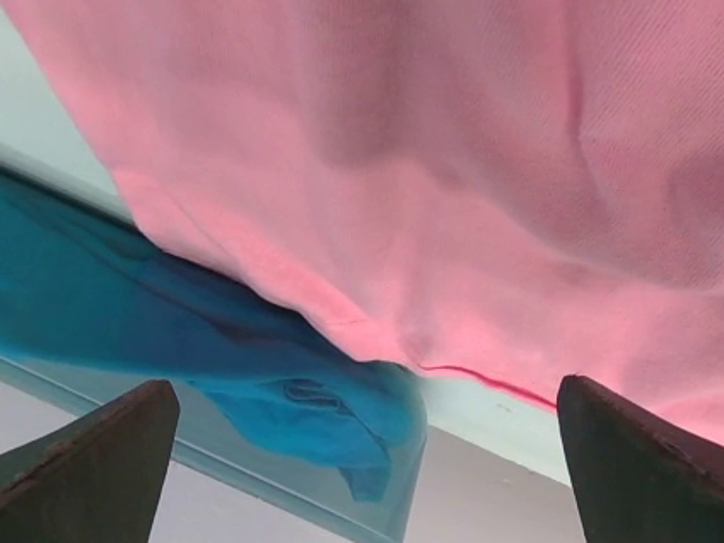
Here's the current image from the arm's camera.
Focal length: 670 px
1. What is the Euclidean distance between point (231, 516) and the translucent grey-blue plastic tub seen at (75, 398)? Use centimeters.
Around 24.4 cm.
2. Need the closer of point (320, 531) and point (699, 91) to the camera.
Point (699, 91).
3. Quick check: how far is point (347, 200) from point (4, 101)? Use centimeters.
Around 14.5 cm.
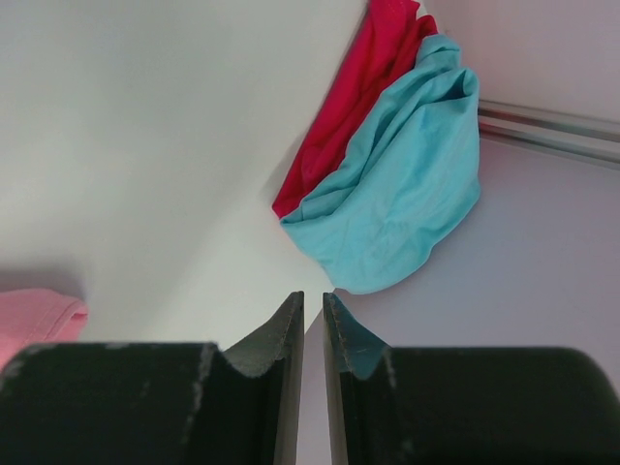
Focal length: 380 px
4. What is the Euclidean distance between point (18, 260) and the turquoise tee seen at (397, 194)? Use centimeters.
Around 26.1 cm.
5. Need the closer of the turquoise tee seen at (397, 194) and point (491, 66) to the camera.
The turquoise tee seen at (397, 194).
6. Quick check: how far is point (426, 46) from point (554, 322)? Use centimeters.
Around 25.5 cm.
